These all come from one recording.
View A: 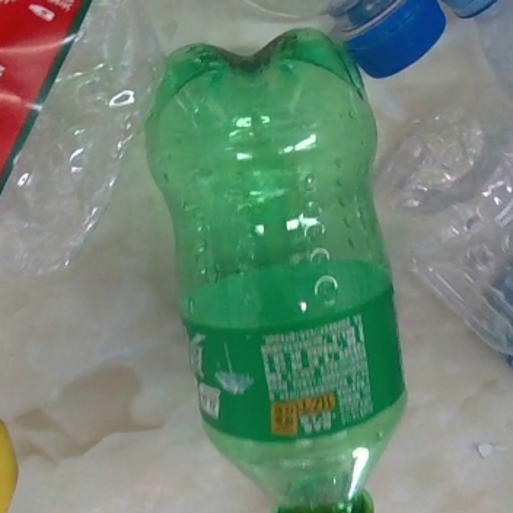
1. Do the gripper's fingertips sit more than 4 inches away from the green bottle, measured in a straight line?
Nope.
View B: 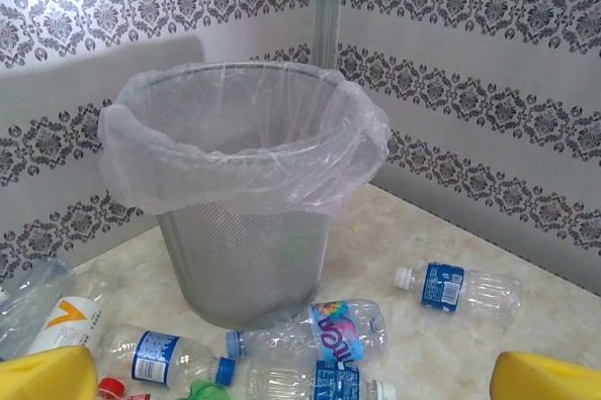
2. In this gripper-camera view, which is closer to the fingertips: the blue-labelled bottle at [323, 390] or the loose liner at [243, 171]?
loose liner
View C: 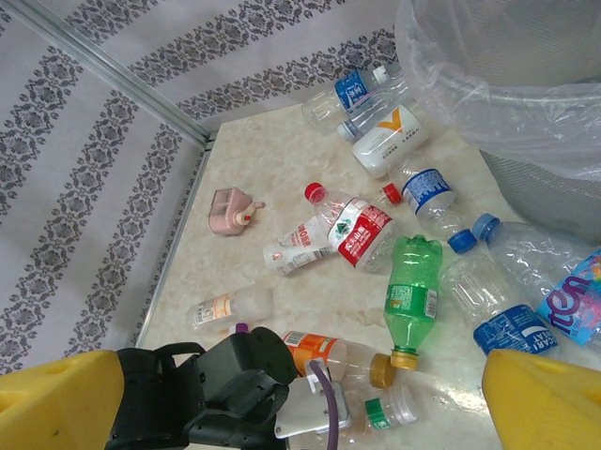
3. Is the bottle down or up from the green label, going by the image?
up
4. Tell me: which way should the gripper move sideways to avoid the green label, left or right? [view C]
left
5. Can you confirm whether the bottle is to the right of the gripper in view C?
Yep.
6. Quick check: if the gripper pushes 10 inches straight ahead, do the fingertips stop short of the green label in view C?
Nope.
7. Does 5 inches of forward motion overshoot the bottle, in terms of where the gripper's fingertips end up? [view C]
Nope.
